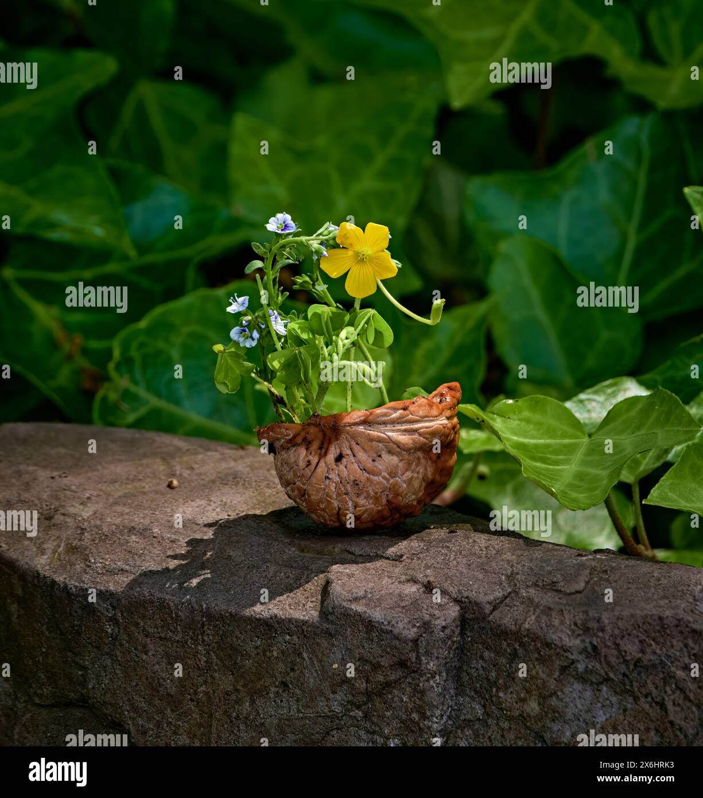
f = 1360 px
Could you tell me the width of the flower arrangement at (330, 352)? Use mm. 46
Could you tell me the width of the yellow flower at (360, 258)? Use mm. 15
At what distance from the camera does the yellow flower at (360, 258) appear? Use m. 0.269
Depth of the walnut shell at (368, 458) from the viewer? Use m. 0.267
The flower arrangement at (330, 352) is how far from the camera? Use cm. 27.1
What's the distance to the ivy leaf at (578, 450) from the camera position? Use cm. 27.9
